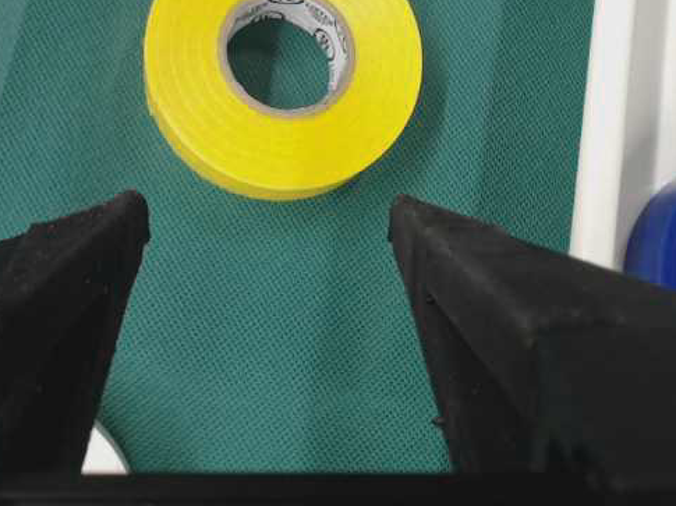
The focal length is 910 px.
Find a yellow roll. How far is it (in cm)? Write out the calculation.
Location: (197, 103)
Edge pixels: (144, 59), (423, 59)
Size in the image = 423 − 144 = 279 px
True size ≈ 7.3 cm
Depth = focal length × true size / size in the image = 910 × 7.3 / 279 = 23.8 cm
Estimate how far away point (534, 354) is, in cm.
9.1
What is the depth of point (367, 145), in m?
0.234
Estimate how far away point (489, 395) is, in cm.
12.0
